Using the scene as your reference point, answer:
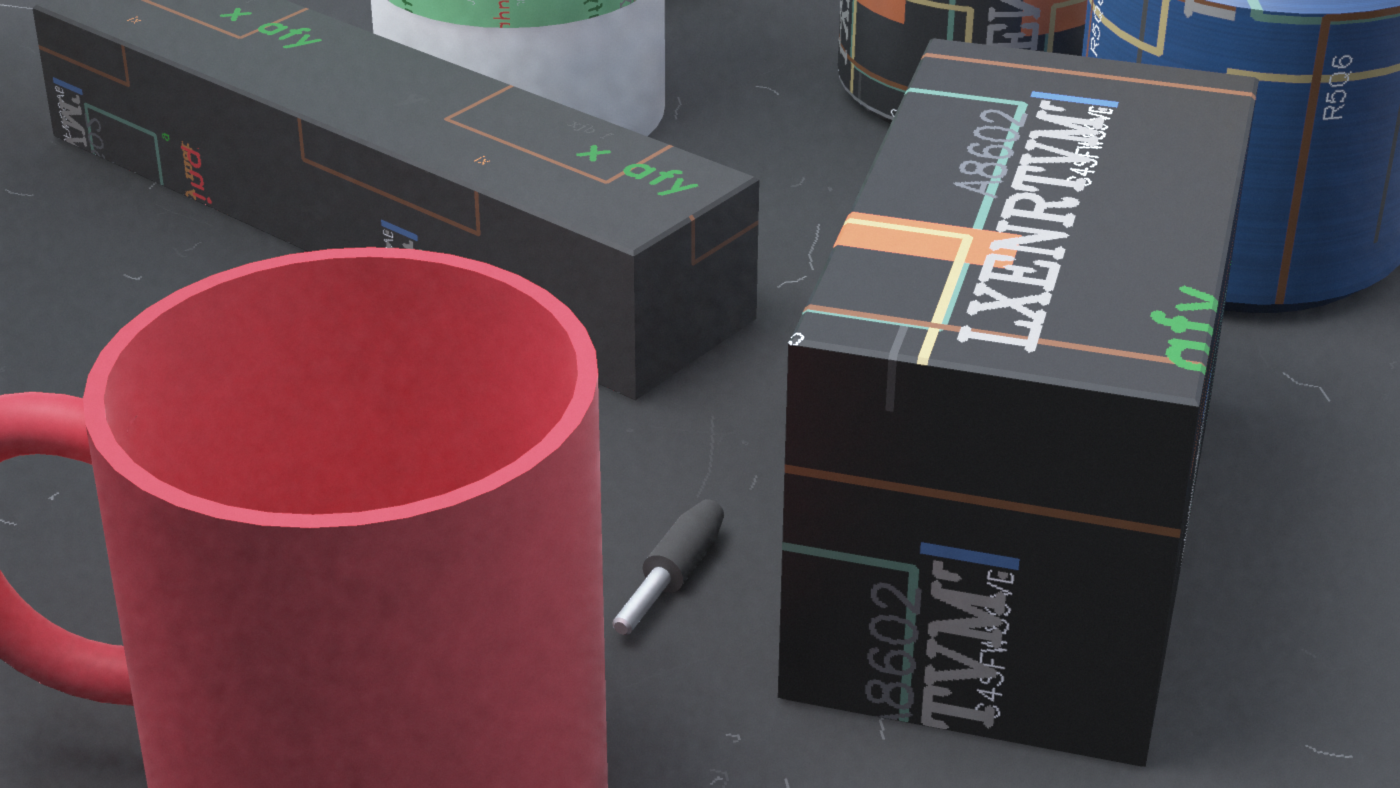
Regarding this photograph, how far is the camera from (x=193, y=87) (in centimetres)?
55.6

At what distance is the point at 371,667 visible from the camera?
336mm

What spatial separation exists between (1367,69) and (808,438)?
0.597ft

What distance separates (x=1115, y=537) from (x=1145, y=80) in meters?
0.117

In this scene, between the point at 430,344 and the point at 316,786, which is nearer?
the point at 316,786

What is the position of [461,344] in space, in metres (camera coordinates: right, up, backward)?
(-0.040, 0.008, -0.389)

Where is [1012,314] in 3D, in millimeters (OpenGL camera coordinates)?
(52, 13, -386)

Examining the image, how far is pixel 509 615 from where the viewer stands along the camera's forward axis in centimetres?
34.3

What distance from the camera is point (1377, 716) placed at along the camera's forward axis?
419 mm

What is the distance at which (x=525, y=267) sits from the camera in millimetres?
506

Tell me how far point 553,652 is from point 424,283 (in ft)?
0.225

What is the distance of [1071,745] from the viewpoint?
0.409 meters

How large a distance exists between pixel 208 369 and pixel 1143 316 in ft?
0.507

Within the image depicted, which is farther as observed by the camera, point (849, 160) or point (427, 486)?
point (849, 160)

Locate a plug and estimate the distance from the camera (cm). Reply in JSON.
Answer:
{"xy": [673, 560], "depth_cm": 44.4}

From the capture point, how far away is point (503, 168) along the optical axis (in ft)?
1.683

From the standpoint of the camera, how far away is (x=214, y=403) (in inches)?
15.17
